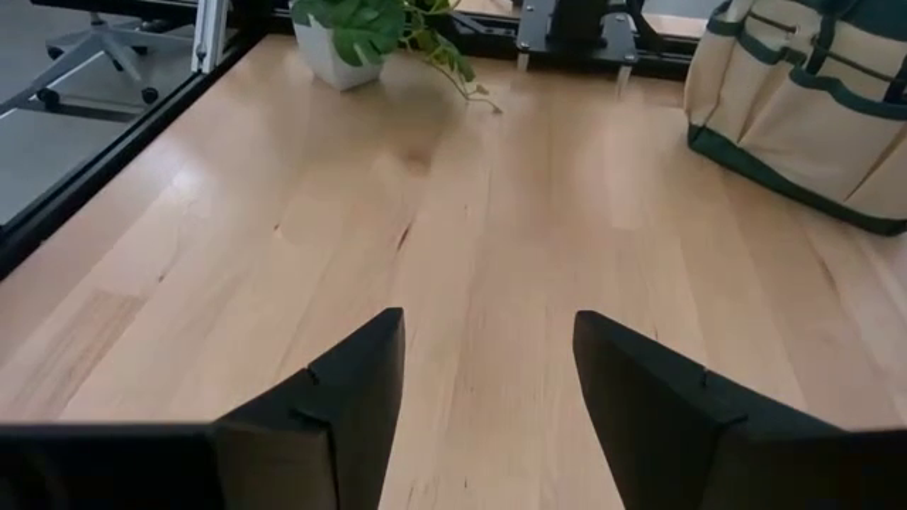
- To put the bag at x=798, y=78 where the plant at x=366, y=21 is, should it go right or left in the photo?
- Left.
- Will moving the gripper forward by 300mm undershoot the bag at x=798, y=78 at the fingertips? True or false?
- False.
